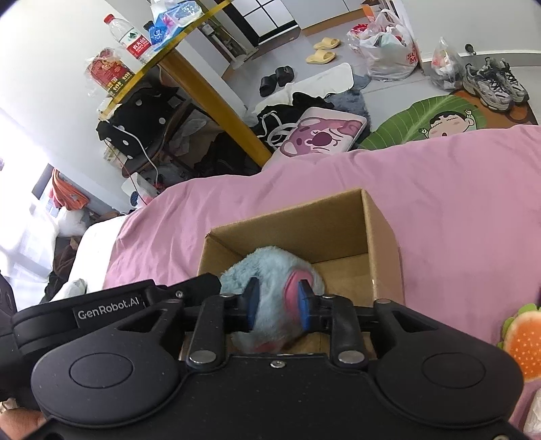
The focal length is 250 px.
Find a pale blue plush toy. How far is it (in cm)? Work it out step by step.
Position in the image: (279, 271)
Edge pixels: (241, 260), (296, 337)
Span in pixels = √((296 - 241)² + (337 - 260)²) = 95 px
True span ≈ 8.1 cm
Distance from the camera = focal length × true span / span in pixels = 250 × 8.1 / 95 = 21.3 cm
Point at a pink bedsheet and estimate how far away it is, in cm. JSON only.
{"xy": [459, 200], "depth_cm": 19.3}
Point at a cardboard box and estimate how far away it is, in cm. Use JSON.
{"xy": [342, 234], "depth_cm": 20.2}
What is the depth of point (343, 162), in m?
0.290
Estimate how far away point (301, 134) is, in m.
0.929
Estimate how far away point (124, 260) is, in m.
0.527
